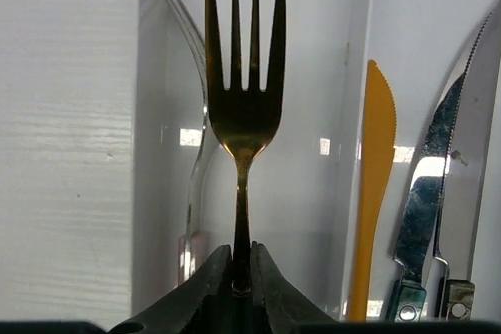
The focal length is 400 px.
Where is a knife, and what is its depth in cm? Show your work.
Location: (456, 230)
Edge pixels: (450, 152), (486, 156)
Span in pixels = sqrt((486 - 450)**2 + (156 - 152)**2) = 36 px
Actual span ~ 1.6 cm
Distance from the camera = focal length * actual span / span in pixels = 400 * 1.6 / 36 = 17.8 cm
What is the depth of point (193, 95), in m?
0.17
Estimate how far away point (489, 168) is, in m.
0.17
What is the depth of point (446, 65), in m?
0.16
